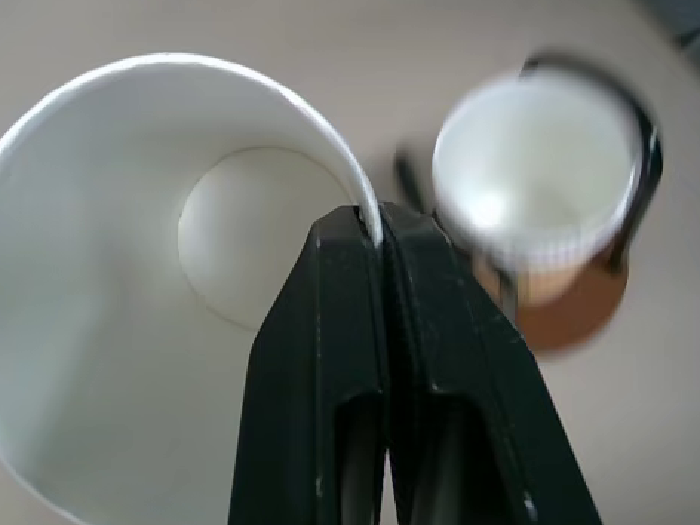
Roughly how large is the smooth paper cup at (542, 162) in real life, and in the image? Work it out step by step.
Actual size ≈ 8.0 cm
Edge pixels: (467, 244), (608, 93)
Size in pixels = √((608 − 467)² + (244 − 93)²) = 207 px
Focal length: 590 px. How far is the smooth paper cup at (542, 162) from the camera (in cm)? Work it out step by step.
Distance = focal length × actual size ÷ size in pixels = 590 × 8.0 ÷ 207 = 22.8 cm
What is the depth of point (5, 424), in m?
0.088
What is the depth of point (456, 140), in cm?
24.3
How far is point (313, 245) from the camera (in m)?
0.076
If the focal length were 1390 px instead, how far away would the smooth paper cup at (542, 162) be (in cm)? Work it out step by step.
Distance = focal length × actual size ÷ size in pixels = 1390 × 8.0 ÷ 207 = 53.7 cm
